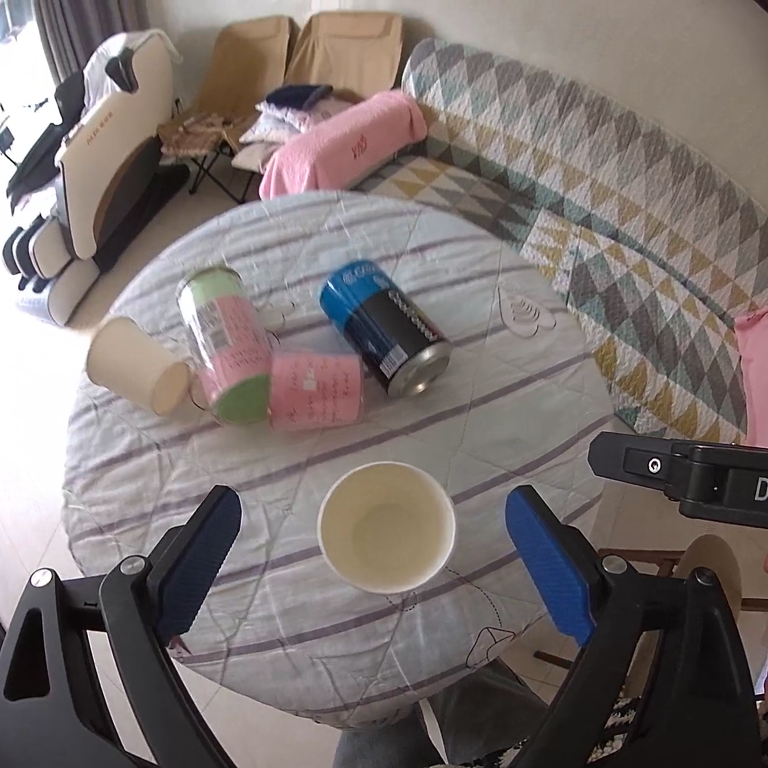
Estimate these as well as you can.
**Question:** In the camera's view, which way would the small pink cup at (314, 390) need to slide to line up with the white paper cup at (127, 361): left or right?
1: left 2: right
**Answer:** 1

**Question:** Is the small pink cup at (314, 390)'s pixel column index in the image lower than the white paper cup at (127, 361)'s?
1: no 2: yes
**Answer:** 1

